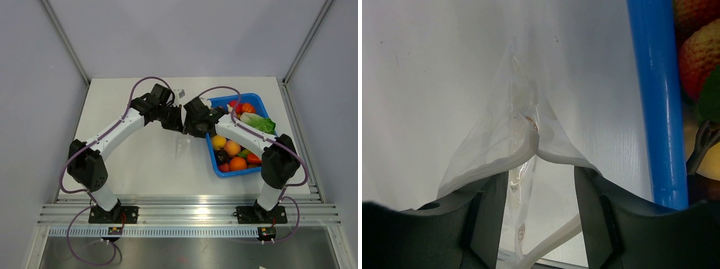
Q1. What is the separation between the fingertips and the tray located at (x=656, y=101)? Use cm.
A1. 8 centimeters

